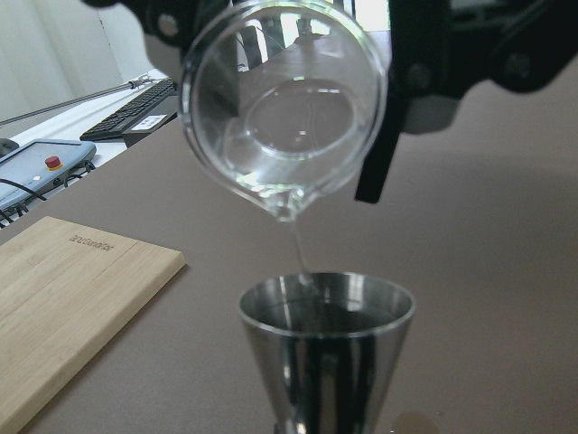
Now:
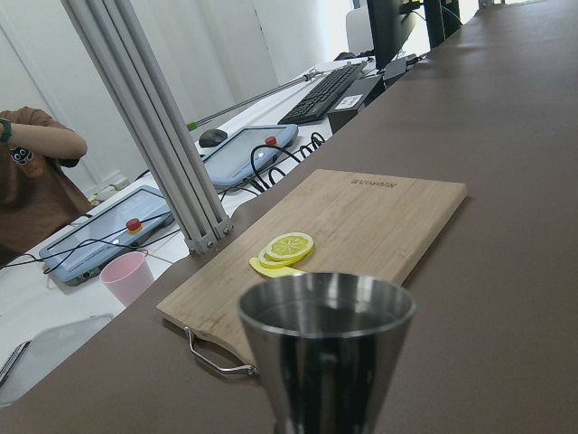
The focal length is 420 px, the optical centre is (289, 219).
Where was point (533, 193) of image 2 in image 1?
[248, 267]
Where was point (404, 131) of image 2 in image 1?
[169, 170]
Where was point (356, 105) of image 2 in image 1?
[154, 127]
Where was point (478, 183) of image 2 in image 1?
[204, 249]
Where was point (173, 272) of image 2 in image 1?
out of view
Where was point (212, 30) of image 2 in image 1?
[45, 16]
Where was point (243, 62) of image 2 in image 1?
[83, 56]
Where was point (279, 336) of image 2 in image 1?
on the gripper
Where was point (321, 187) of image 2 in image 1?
[33, 244]
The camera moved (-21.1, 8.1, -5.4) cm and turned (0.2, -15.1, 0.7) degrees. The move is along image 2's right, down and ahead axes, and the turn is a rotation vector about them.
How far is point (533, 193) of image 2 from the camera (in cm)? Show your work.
In image 1: (248, 267)
Lens distortion: small
Corrected for the turn = (248, 267) rotated by (-0.2, 15.1, -0.7) degrees = (360, 269)
Shift in x = 360 − 533 = -173 px
Pixels from centre = 360 − 289 = 71 px
Depth = (focal length × move right − pixels from centre × move ahead) / shift = (420 × (-21.1) − 71 × (-5.4)) / (-173) = (-8862 − (-383.4)) / (-173) = -8478.6 / (-173) = 49.0 cm
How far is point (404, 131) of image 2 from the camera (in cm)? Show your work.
In image 1: (169, 170)
Lens distortion: small
Corrected for the turn = (169, 170) rotated by (-0.2, 15.1, -0.7) degrees = (282, 174)
Shift in x = 282 − 404 = -122 px
Pixels from centre = 282 − 289 = -7 px
Depth = (focal length × move right − pixels from centre × move ahead) / shift = (420 × (-21.1) − (-7) × (-5.4)) / (-122) = (-8862 − 37.8) / (-122) = -8899.8 / (-122) = 72.9 cm
